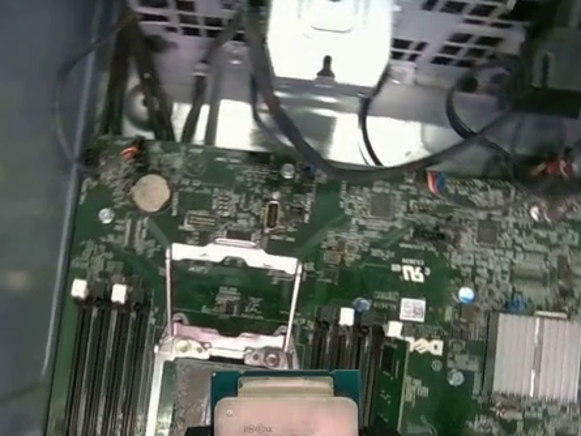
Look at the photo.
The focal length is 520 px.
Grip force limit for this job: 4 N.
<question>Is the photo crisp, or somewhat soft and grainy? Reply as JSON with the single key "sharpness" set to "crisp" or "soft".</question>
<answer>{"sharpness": "soft"}</answer>
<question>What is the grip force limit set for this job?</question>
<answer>The grip force limit is 4 N.</answer>
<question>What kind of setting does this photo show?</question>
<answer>It shows the inside of an open computer case with a green circuit board.</answer>
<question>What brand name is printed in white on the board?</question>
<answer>Dell</answer>
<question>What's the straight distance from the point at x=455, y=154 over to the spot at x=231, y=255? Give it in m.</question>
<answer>0.127 metres</answer>
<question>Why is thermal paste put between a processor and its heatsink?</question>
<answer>To improve heat transfer</answer>
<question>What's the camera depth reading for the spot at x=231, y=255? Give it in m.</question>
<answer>0.274 metres</answer>
